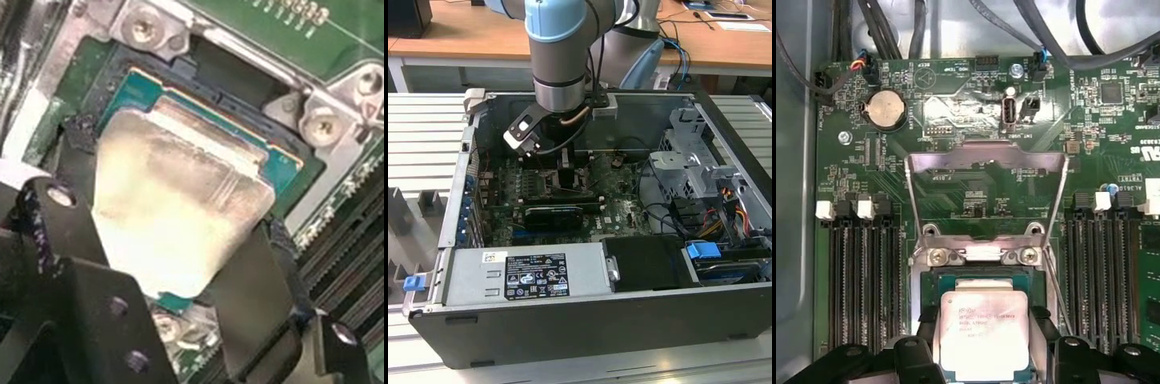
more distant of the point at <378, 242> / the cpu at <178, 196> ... point at <378, 242>
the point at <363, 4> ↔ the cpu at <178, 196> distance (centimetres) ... 6
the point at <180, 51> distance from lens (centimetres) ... 14
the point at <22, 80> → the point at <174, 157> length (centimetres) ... 4
